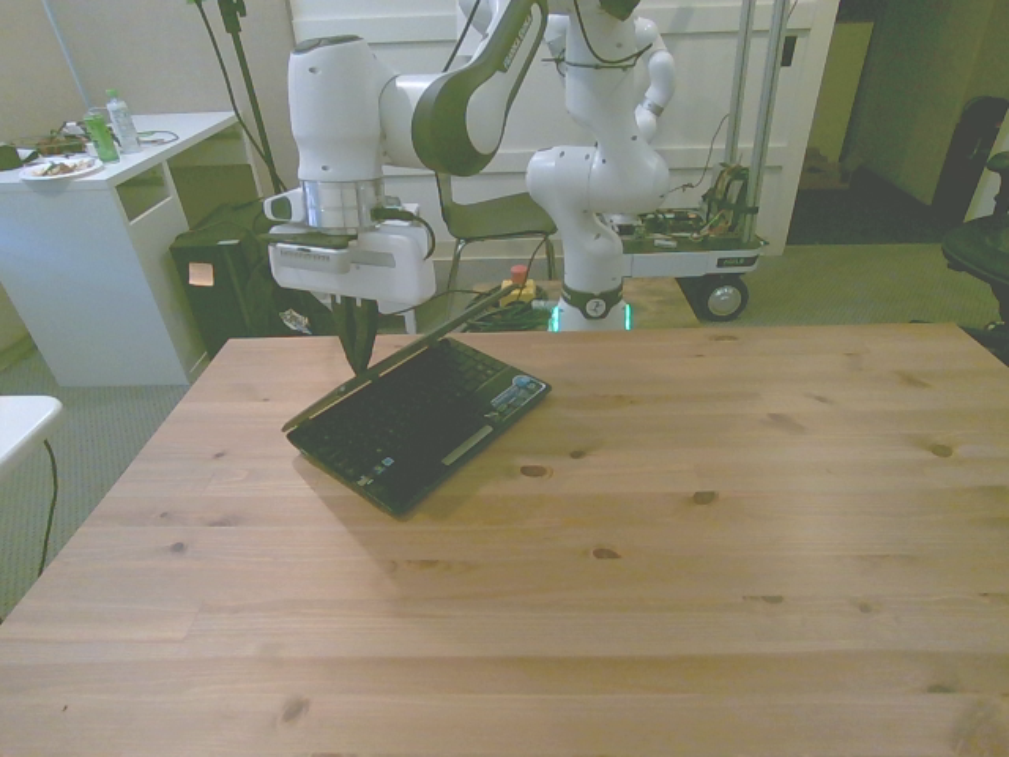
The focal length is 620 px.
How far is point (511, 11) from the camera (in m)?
0.65
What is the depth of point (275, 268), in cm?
70.5
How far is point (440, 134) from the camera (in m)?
0.60
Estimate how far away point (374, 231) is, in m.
0.64
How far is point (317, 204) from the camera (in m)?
0.62
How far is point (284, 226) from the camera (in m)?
0.67
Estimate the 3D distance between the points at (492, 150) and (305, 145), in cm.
18.6
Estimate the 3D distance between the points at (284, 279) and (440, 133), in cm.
25.3
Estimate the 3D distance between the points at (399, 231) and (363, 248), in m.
0.05
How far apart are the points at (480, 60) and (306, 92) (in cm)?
17.5
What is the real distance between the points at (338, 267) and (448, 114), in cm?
20.0
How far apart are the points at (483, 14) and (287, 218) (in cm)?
32.7
